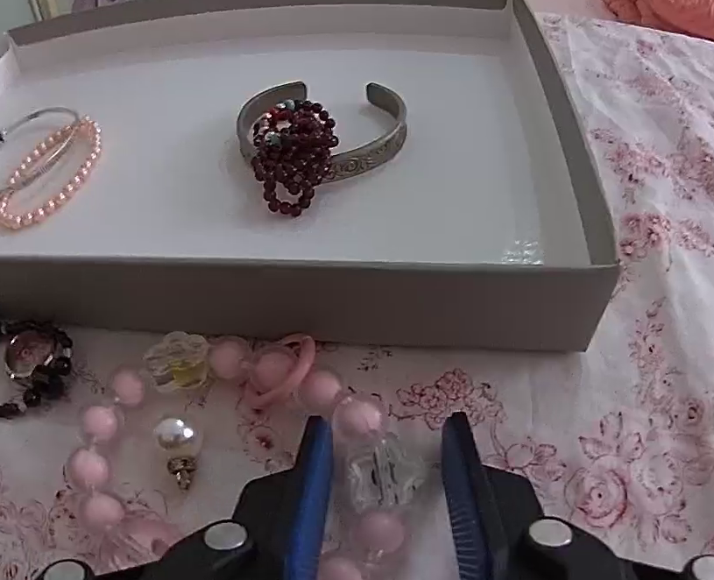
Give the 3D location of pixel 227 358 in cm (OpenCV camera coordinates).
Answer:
(-3.4, 1.8, 13.7)

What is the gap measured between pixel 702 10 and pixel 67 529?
1112 millimetres

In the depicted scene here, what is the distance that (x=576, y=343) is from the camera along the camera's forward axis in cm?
13.6

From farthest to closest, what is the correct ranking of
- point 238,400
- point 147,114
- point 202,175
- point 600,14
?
point 600,14
point 147,114
point 202,175
point 238,400

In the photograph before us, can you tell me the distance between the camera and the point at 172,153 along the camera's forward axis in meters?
0.210

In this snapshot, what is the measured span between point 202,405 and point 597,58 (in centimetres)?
26.3

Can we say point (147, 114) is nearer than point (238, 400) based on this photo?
No

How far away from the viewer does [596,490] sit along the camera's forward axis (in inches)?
4.52

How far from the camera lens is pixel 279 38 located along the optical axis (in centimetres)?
27.1

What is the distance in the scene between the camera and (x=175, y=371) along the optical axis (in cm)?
13.7

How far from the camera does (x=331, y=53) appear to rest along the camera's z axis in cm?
25.8

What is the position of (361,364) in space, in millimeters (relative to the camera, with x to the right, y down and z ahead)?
(1, 20, 143)

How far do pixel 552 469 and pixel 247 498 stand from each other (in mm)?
73

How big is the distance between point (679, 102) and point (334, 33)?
18.3 cm

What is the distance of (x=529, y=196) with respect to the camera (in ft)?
0.590

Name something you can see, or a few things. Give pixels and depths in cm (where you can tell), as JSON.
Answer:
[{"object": "clear crystal bead", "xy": [385, 474]}, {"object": "pink bead bracelet", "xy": [232, 430]}, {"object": "grey tray", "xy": [215, 299], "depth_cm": 13.3}]

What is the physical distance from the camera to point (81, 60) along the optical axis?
0.284m

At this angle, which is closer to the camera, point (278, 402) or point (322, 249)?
point (278, 402)
